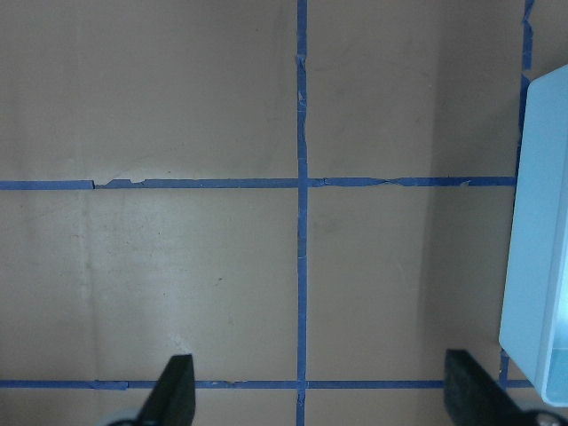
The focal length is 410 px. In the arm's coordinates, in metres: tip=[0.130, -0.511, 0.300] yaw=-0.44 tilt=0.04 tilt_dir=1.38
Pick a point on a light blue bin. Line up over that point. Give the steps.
Light blue bin: pixel (533, 337)
Spot straight below the gripper: (300, 244)
Offset right in the image ≈ 0.221 m
Offset up in the image ≈ -0.085 m
Image right, in the arm's axes = (cos(yaw), sin(yaw)) = (cos(-0.44), sin(-0.44)) = (0.905, -0.426)
Image up, in the arm's axes = (-sin(yaw), cos(yaw)) = (0.426, 0.905)
Move = offset right × image right + offset up × image up = 0.221 × (0.905, -0.426) + (-0.085) × (0.426, 0.905) = (0.164, -0.171) m
New position = tip + move = (0.130, -0.511) + (0.164, -0.171) = (0.294, -0.682) m
Length of the move = √(0.164² + (-0.171)²) = 0.237 m
Already lined up (within 0.02 m)? 0.237 ≥ 0.02, so no
